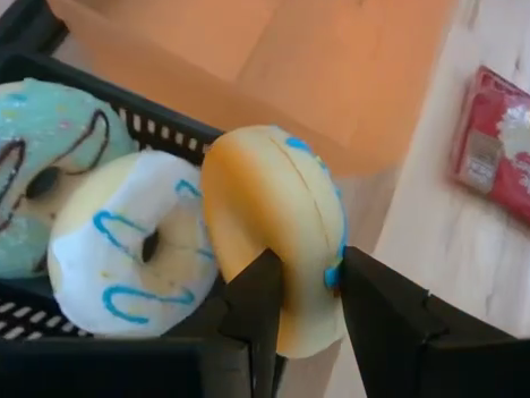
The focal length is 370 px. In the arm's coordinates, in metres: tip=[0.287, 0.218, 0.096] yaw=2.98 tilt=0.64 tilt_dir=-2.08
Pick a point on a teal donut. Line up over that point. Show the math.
Teal donut: pixel (0, 172)
Going straight down, the gripper lands at: (313, 261)
Error right in the image ≈ -0.101 m
Error up in the image ≈ 0.029 m
Image right, in the arm's axes = (cos(yaw), sin(yaw)) = (cos(2.98), sin(2.98)) = (-0.987, 0.161)
Image up, in the arm's axes = (-sin(yaw), cos(yaw)) = (-0.161, -0.987)
Move = error right × image right + error up × image up = -0.101 × (-0.987, 0.161) + 0.029 × (-0.161, -0.987) = (0.095, -0.045) m
New position = tip + move = (0.287, 0.218) + (0.095, -0.045) = (0.382, 0.173) m
Distance to move = √(0.095² + (-0.045)²) = 0.105 m
Lined up before moving (within 0.02 m)? 0.105 ≥ 0.02, so no
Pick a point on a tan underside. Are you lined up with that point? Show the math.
Tan underside: pixel (267, 245)
Going straight down, the gripper lands at: (313, 261)
Error right in the image ≈ -0.015 m
Error up in the image ≈ 0.004 m
Image right, in the arm's axes = (cos(yaw), sin(yaw)) = (cos(2.98), sin(2.98)) = (-0.987, 0.161)
Image up, in the arm's axes = (-sin(yaw), cos(yaw)) = (-0.161, -0.987)
Move = error right × image right + error up × image up = -0.015 × (-0.987, 0.161) + 0.004 × (-0.161, -0.987) = (0.014, -0.006) m
New position = tip + move = (0.287, 0.218) + (0.014, -0.006) = (0.301, 0.212) m
Distance to move = √(0.014² + (-0.006)²) = 0.015 m
Lined up (within 0.02 m)? 0.015 < 0.02, so yes
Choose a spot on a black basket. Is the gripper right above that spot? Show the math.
Black basket: pixel (30, 320)
Going straight down, the gripper lands at: (313, 261)
Error right in the image ≈ -0.099 m
Error up in the image ≈ -0.021 m
Image right, in the arm's axes = (cos(yaw), sin(yaw)) = (cos(2.98), sin(2.98)) = (-0.987, 0.161)
Image up, in the arm's axes = (-sin(yaw), cos(yaw)) = (-0.161, -0.987)
Move = error right × image right + error up × image up = -0.099 × (-0.987, 0.161) + (-0.021) × (-0.161, -0.987) = (0.101, 0.005) m
New position = tip + move = (0.287, 0.218) + (0.101, 0.005) = (0.388, 0.223) m
Distance to move = √(0.101² + 0.005²) = 0.101 m
Lined up (within 0.02 m)? 0.101 ≥ 0.02, so no
